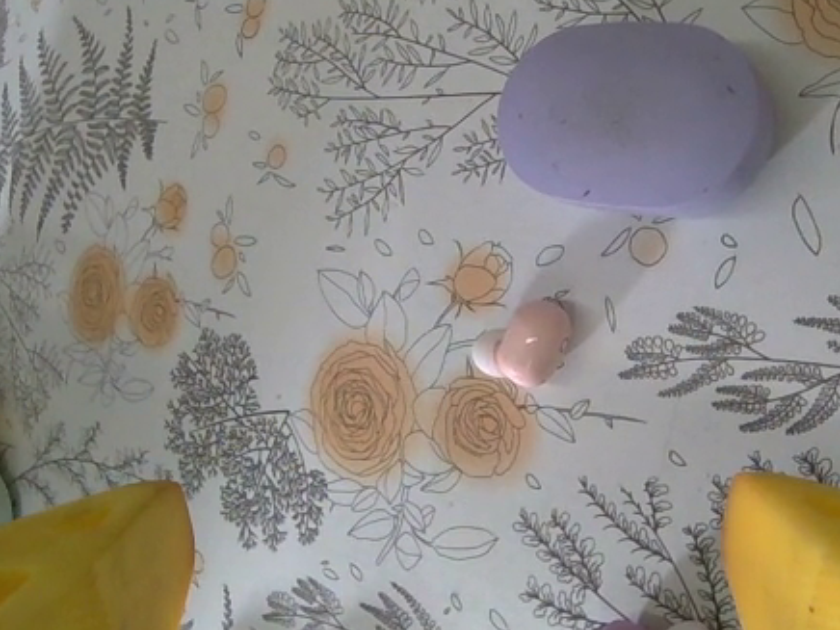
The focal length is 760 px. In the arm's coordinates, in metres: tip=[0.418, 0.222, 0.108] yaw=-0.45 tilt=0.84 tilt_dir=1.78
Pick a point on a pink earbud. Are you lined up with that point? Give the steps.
Pink earbud: pixel (530, 338)
Where the gripper would land if lowered straight down: (689, 449)
Offset right in the picture ≈ -0.031 m
Offset up in the picture ≈ 0.026 m
Picture right, in the arm's axes = (cos(yaw), sin(yaw)) = (cos(-0.45), sin(-0.45)) = (0.900, -0.435)
Picture up, in the arm's axes = (-sin(yaw), cos(yaw)) = (0.435, 0.900)
Move = offset right × picture right + offset up × picture up = -0.031 × (0.900, -0.435) + 0.026 × (0.435, 0.900) = (-0.017, 0.037) m
Target = tip + move = (0.418, 0.222) + (-0.017, 0.037) = (0.401, 0.259) m
Length of the move = √((-0.017)² + 0.037²) = 0.041 m
Lined up (within 0.02 m)? 0.041 ≥ 0.02, so no
